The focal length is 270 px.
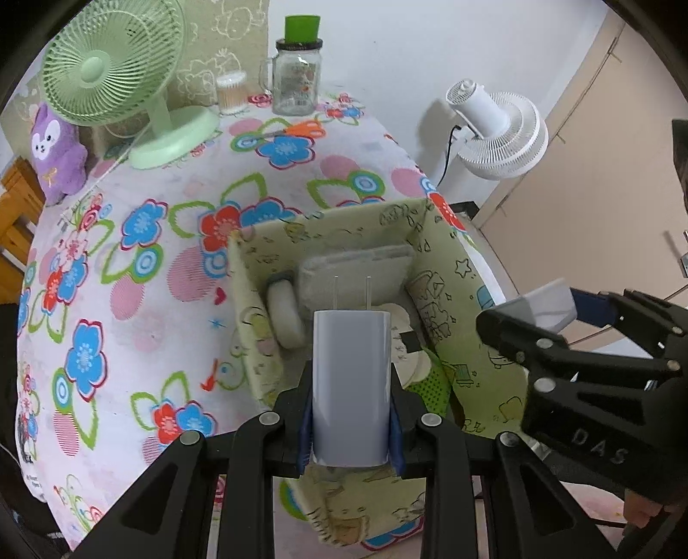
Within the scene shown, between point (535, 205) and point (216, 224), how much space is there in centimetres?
124.8

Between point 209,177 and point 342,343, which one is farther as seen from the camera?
point 209,177

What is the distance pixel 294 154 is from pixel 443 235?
256 millimetres

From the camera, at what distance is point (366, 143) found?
0.357 metres

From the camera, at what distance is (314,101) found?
35.0cm

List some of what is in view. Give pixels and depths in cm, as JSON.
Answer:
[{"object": "flower-patterned tablecloth", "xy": [128, 280], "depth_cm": 22.5}, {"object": "grey-white rectangular plastic wall charger", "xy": [351, 387], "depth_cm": 8.3}]

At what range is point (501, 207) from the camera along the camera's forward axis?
110.7 centimetres

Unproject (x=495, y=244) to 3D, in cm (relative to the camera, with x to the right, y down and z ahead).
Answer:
(80.4, -30.5, 124.8)

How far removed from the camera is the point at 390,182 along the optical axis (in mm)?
328

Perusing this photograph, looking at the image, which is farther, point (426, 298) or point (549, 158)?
point (549, 158)

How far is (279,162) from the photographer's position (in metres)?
0.314

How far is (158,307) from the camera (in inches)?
8.71

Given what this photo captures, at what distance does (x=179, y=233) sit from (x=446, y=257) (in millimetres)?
280

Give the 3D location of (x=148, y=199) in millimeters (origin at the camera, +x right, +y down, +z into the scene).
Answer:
(-272, -138, 267)

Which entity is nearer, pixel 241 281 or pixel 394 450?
pixel 394 450

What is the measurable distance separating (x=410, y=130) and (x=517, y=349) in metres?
0.795

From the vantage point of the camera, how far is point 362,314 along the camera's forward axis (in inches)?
3.42

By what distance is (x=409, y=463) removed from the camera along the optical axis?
0.063 metres
